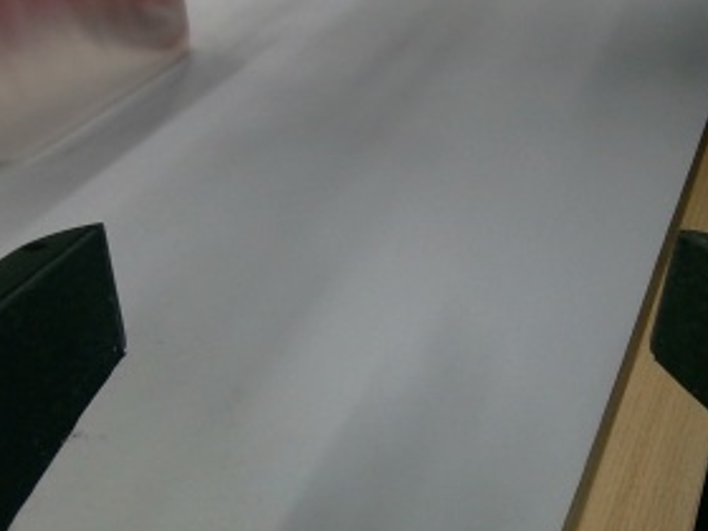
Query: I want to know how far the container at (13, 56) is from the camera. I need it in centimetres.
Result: 21.8 cm.
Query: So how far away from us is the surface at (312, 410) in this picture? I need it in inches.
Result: 6.6 in.
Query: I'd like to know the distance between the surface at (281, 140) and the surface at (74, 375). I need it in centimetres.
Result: 18.7 cm.
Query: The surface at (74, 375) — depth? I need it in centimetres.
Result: 7.9 cm.
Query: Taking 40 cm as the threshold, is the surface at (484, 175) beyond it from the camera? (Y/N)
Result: N.
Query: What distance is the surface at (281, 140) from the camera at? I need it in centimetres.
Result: 25.1 cm.
